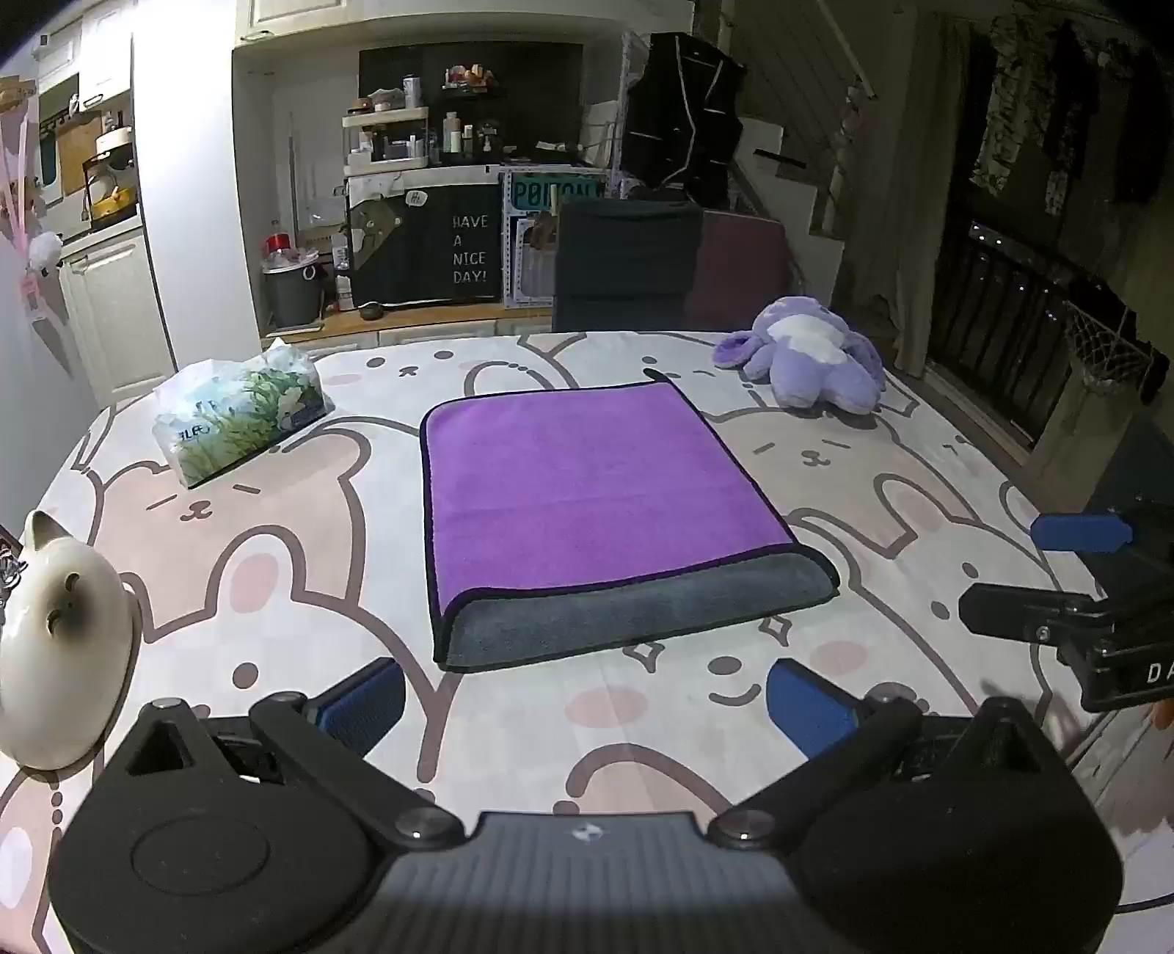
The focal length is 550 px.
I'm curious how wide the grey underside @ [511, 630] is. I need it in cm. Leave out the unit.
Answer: 4.1
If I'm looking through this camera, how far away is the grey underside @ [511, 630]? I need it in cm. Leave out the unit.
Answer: 34.3
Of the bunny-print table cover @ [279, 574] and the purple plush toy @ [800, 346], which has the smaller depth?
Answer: bunny-print table cover
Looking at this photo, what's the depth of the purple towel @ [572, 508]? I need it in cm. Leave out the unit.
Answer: 44.7
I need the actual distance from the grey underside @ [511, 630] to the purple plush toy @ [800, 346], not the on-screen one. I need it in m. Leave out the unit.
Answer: 0.505
